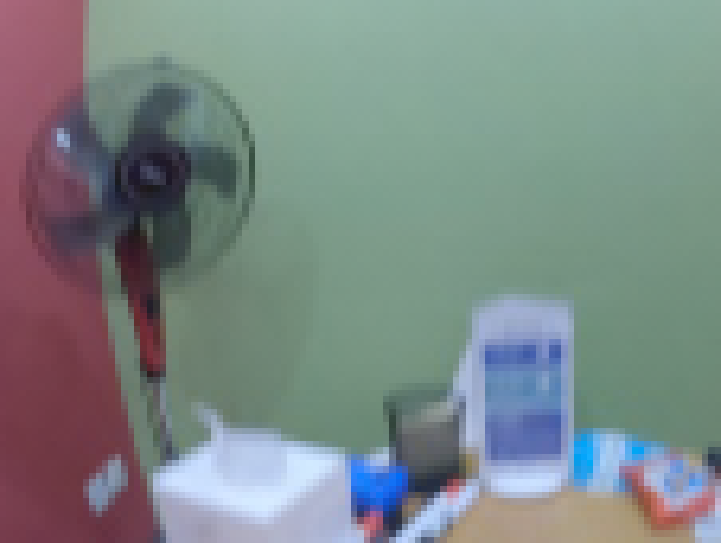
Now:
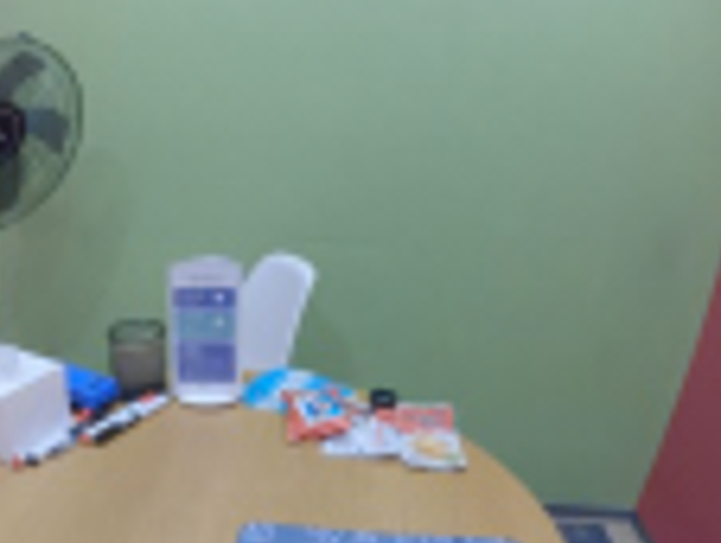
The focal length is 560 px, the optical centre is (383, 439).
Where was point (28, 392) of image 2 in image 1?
[307, 506]
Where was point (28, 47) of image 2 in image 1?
[168, 76]
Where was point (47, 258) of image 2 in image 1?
[222, 328]
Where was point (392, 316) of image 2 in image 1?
[626, 359]
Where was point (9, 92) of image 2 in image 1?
[159, 127]
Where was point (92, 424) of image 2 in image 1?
[392, 538]
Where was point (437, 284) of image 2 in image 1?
[669, 319]
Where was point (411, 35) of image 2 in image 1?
[597, 44]
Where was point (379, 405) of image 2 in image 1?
out of view
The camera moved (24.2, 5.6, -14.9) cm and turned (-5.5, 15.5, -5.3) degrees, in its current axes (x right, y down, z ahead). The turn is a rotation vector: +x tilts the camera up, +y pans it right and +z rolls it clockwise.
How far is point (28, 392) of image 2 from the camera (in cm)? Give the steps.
In image 1: (307, 506)
Lens distortion: too large to triangulate
Depth by eye ≈ 57.6 cm
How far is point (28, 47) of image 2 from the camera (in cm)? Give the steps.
In image 1: (168, 76)
Lens distortion: too large to triangulate
Depth by eye ≈ 75.2 cm
